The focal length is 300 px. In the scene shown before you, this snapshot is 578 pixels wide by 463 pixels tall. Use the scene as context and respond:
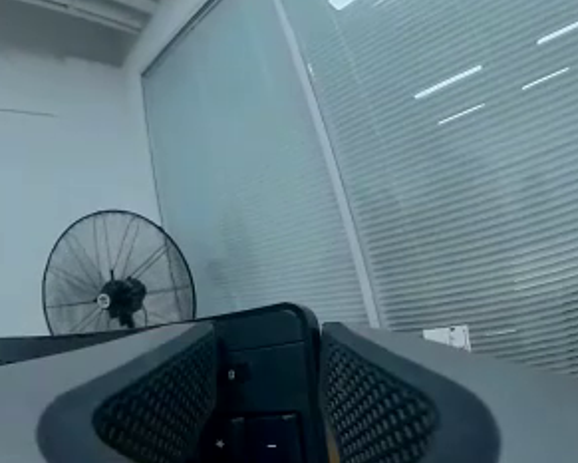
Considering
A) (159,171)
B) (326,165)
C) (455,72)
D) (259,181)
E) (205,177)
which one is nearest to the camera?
(455,72)

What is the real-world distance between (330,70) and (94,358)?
1010 mm

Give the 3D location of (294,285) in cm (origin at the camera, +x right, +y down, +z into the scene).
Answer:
(2.2, 19.4, 109.7)

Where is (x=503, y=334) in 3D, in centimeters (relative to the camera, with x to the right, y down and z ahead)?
(58.6, 30.6, 74.2)

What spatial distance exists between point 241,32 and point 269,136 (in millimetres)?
485

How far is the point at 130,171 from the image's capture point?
1.637 meters

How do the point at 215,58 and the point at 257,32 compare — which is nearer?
the point at 257,32

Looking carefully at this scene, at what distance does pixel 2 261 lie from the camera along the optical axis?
1133mm

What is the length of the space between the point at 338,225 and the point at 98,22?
190.1cm

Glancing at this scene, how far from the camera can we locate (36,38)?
120.0cm

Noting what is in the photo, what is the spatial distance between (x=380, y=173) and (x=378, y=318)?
443 mm

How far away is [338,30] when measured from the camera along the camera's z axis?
0.846m

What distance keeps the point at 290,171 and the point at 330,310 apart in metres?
0.496

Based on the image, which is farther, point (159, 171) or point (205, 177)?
point (159, 171)

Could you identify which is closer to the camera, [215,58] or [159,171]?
[215,58]

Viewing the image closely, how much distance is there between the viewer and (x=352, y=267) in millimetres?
963

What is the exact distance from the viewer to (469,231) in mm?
758

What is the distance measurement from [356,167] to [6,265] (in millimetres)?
1637

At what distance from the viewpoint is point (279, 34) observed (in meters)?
0.968

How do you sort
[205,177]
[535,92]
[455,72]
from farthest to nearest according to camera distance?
1. [205,177]
2. [455,72]
3. [535,92]

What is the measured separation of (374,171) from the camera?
0.875m

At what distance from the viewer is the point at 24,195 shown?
3.992 feet

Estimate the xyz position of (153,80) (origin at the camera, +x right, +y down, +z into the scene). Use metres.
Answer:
(-0.755, -0.814, 1.426)
